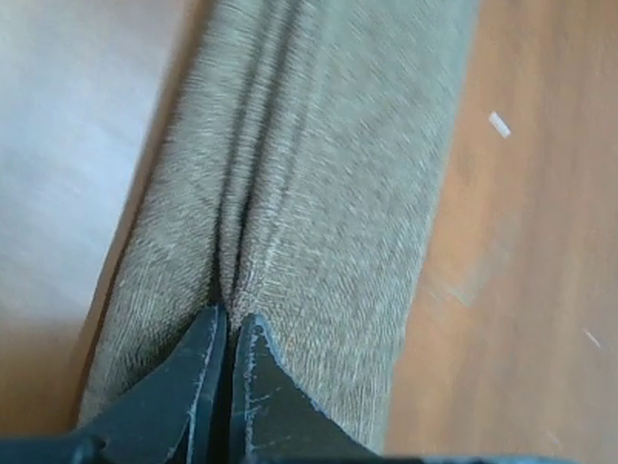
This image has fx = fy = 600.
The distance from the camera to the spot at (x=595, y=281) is 0.276 m.
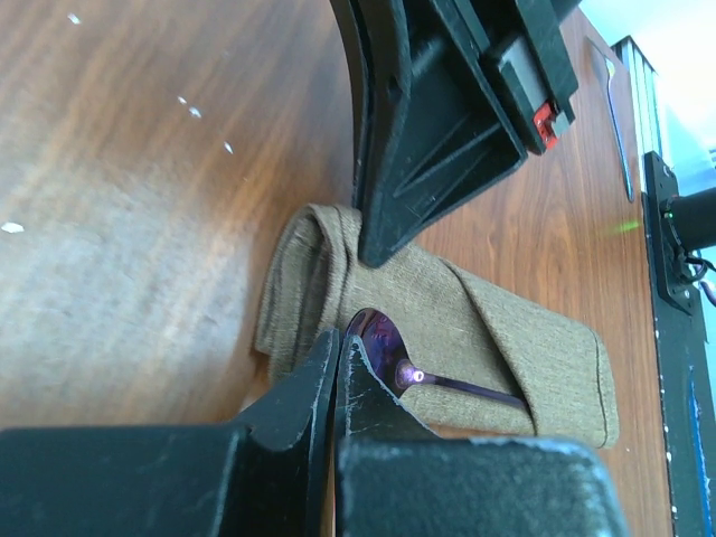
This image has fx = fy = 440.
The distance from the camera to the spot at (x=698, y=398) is 0.441 m.
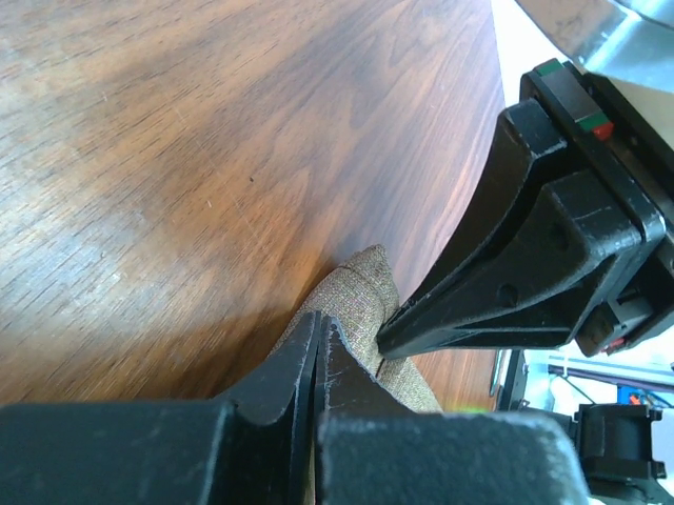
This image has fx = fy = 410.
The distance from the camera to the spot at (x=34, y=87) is 0.082 m.
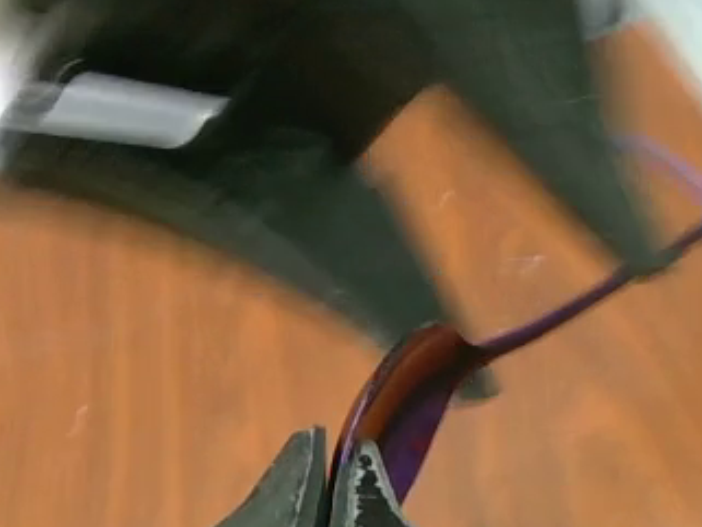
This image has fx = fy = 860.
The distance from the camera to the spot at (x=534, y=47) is 0.163 m.
